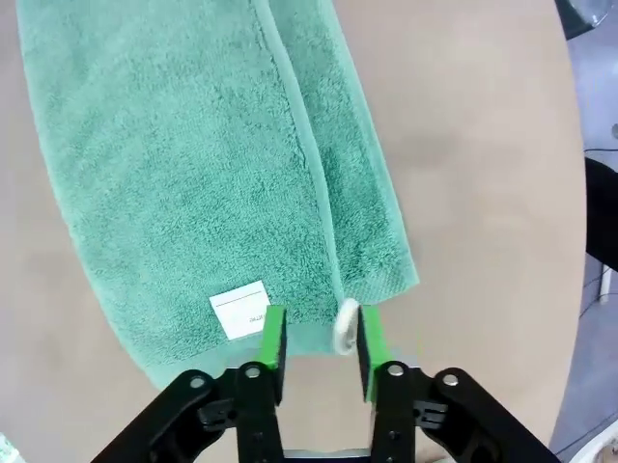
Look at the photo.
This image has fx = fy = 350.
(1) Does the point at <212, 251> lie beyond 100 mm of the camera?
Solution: yes
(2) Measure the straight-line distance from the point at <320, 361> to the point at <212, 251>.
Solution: 99 mm
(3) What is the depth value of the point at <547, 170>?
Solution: 199 mm
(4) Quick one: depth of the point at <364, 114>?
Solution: 180 mm
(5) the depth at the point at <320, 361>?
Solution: 218 mm
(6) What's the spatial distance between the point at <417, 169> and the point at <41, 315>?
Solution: 272 mm
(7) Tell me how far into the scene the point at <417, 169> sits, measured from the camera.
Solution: 190 mm
